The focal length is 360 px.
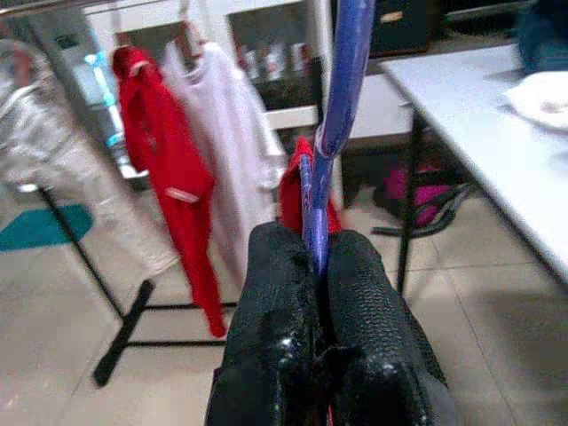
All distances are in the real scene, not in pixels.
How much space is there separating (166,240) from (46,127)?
0.315 m

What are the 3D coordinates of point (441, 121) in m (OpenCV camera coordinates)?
(0.190, -0.106, 0.432)

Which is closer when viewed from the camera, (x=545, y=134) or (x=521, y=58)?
(x=545, y=134)

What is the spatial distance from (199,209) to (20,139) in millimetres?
323

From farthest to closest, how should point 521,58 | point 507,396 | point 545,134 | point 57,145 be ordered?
1. point 507,396
2. point 57,145
3. point 521,58
4. point 545,134

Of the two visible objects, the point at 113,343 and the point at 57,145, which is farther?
the point at 113,343

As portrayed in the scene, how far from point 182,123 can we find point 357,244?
59.2 cm

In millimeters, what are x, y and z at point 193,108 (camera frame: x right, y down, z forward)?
(-181, -199, 712)

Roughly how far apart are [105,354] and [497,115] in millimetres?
1203

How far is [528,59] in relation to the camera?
478mm

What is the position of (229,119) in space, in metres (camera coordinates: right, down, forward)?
(-0.099, -0.162, 0.650)

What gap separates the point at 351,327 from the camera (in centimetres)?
6.0

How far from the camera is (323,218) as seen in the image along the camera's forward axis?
0.079 metres

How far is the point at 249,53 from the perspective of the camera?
116.3 cm

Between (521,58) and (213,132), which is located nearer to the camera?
(521,58)

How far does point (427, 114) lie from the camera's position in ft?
1.517

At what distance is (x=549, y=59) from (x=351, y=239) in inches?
21.75

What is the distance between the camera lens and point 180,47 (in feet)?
2.292

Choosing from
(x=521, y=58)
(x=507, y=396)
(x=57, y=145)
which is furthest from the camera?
(x=507, y=396)

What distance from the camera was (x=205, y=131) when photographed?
723 mm

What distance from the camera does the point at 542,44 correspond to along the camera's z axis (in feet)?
1.538

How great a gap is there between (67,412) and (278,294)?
1.210 metres

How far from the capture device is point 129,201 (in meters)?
0.726
